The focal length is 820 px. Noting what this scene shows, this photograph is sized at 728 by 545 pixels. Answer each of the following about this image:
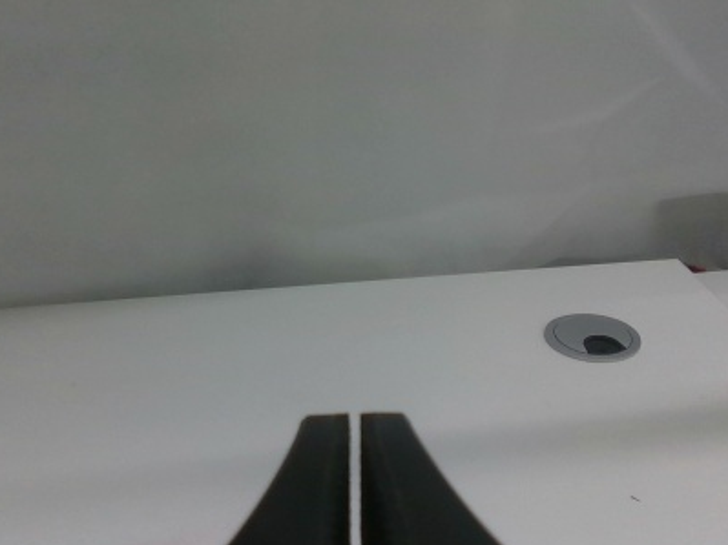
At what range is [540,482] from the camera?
403 millimetres

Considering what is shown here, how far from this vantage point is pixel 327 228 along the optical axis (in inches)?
23.85

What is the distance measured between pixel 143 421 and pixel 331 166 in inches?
9.09

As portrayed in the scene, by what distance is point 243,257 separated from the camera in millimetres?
601

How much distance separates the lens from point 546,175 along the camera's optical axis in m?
0.631

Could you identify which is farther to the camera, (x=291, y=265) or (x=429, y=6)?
(x=291, y=265)

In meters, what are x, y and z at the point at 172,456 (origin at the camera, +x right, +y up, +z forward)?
(-0.099, -0.095, 0.422)

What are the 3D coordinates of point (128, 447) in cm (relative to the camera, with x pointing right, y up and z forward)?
(-12.3, -9.2, 42.8)

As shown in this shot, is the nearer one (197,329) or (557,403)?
(557,403)

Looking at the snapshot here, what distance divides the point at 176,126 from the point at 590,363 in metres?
0.305

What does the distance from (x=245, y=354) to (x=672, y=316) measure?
281 mm

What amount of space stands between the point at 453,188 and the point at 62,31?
29.1 centimetres

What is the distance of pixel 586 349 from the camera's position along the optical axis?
0.515 m

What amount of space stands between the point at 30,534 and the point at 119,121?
27.6 centimetres

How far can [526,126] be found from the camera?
23.98 inches

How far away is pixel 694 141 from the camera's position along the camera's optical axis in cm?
65.0

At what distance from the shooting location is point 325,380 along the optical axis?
485 mm

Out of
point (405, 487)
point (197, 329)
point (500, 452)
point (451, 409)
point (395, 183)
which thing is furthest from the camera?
point (395, 183)

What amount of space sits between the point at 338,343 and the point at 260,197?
12.9 cm

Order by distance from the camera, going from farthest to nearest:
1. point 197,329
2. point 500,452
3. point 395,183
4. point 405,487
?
point 395,183
point 197,329
point 500,452
point 405,487

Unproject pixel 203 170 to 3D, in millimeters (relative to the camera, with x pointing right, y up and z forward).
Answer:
(-111, 71, 564)

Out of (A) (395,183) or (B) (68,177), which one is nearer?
(B) (68,177)

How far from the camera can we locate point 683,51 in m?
0.615
